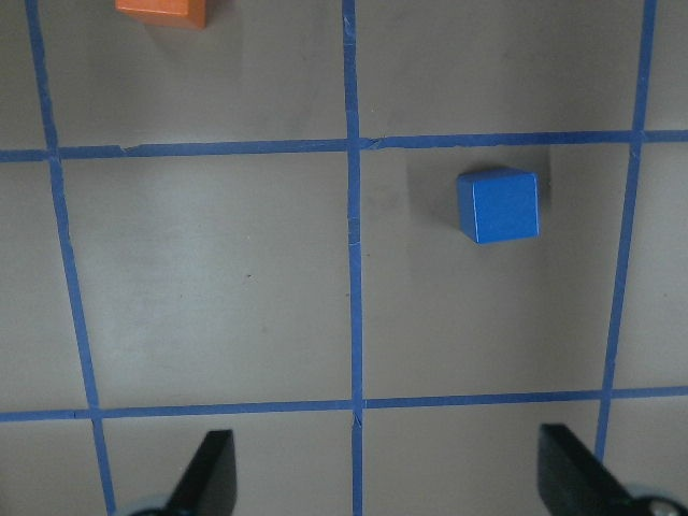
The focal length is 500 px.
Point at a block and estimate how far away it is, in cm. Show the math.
Location: (498, 199)
Endpoints: (459, 209), (536, 201)
Span in pixels = √((536 - 459)² + (209 - 201)²) = 77 px
Real span ≈ 6.1 cm
Distance = focal length × real span / span in pixels = 500 × 6.1 / 77 = 39.6 cm
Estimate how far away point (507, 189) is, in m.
0.375
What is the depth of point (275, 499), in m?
0.496
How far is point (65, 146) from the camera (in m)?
0.406
